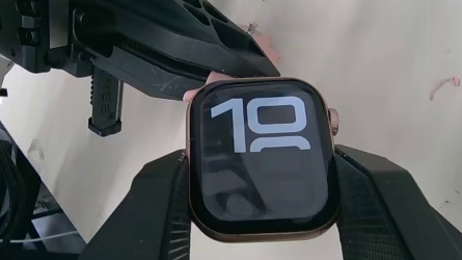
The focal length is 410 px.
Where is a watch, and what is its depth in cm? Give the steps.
Location: (261, 139)
Edge pixels: (257, 78), (267, 239)
Size in pixels = sqrt((267 - 257)^2 + (239 - 78)^2) = 161 px
True size: about 3.9 cm
Distance = focal length * true size / size in pixels = 410 * 3.9 / 161 = 9.9 cm
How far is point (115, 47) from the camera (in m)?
0.129
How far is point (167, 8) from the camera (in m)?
0.119
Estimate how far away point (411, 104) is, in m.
0.149
